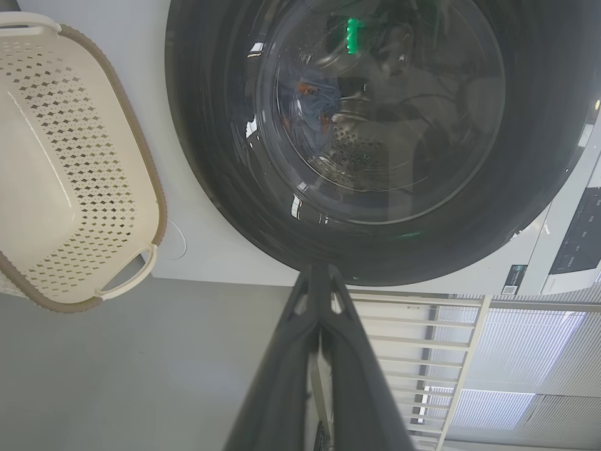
1. Estimate depth: pixel column 115, row 85. Report lengths in mm. Number only.
395
2. depth of pixel column 103, row 329
Report lengths in mm. Number only.
529
3. Calculate the distance from pixel column 592, row 203 to pixel column 503, row 202. Report lengths in mm. Number only.
125
4. Which is closest to the camera between pixel column 503, row 202 and pixel column 415, row 227?
pixel column 503, row 202
